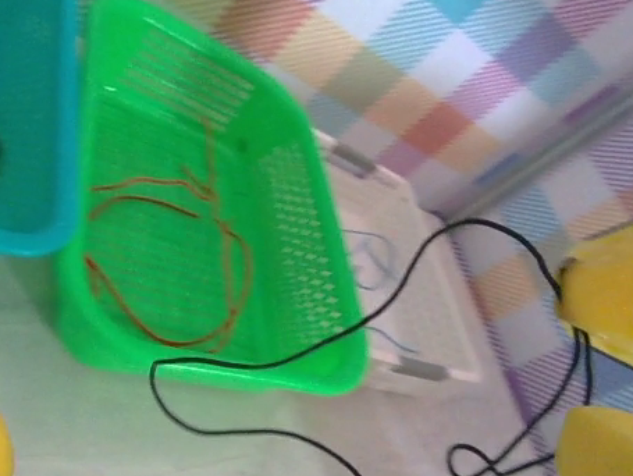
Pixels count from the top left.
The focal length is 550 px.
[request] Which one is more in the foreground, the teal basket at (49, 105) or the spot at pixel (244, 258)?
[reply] the teal basket at (49, 105)
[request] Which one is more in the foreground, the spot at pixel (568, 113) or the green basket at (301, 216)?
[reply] the green basket at (301, 216)
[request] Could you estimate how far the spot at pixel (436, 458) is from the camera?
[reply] ~61.4 centimetres
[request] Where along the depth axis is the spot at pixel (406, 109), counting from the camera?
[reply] ~81.1 centimetres
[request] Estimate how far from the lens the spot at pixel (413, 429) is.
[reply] ~61.5 centimetres
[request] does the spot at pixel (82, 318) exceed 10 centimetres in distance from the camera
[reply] yes
